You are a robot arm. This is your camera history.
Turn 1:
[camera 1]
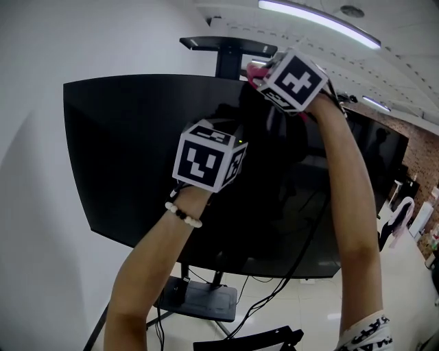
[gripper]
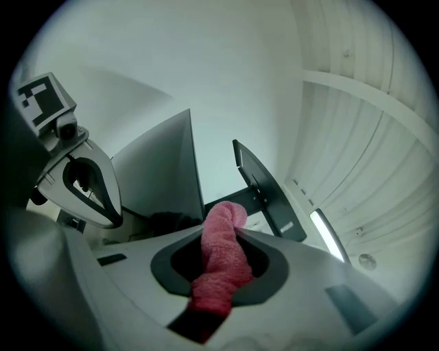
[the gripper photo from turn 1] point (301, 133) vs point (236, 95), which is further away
Point (301, 133)
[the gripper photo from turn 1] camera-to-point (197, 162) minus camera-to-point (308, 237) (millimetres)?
-481mm
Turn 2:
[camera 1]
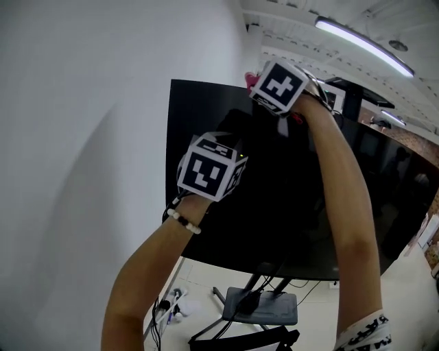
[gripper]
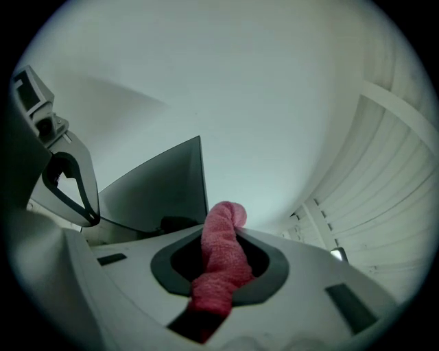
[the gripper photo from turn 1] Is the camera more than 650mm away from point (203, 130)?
Yes
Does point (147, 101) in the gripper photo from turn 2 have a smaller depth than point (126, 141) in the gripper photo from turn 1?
Yes
